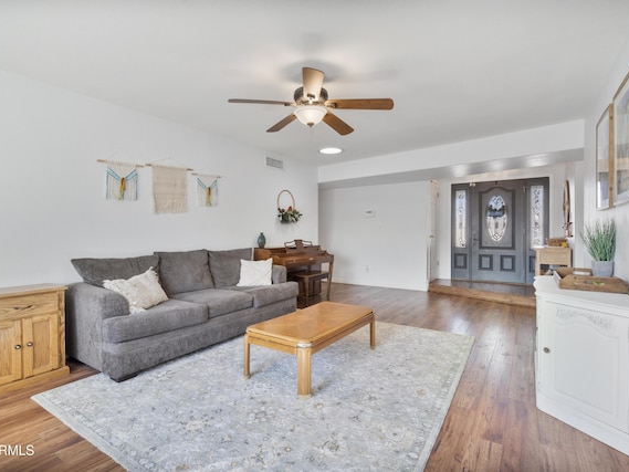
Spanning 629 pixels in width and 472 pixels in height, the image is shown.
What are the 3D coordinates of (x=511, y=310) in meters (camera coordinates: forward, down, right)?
(4.84, 1.09, 2.90)

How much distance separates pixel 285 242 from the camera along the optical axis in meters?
5.55

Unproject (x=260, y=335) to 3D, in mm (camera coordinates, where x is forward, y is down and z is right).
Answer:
(2451, 755, -413)

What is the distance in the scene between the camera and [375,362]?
284 centimetres

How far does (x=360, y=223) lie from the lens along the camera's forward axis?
7127 millimetres

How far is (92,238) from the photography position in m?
3.16

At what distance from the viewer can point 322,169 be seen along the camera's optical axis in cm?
634

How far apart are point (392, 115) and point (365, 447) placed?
10.3 feet

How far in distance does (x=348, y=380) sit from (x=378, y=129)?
298 centimetres

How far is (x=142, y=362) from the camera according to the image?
257cm

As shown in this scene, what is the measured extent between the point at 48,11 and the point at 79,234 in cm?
189

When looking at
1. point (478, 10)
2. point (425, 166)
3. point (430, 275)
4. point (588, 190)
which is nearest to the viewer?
point (478, 10)

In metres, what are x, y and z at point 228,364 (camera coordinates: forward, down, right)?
(2.78, 1.11, -0.75)

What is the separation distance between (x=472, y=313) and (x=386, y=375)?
8.68 feet

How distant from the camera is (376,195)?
6902mm

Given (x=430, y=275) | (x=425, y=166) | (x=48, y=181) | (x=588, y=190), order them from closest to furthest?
(x=48, y=181)
(x=588, y=190)
(x=425, y=166)
(x=430, y=275)

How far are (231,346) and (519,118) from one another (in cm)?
402

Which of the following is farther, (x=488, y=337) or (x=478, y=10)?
(x=488, y=337)

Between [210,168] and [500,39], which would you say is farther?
[210,168]

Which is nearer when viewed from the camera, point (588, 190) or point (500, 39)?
point (500, 39)

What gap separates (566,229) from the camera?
5.49 metres

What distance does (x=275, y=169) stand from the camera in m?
5.36

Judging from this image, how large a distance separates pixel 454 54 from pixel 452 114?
1.30m
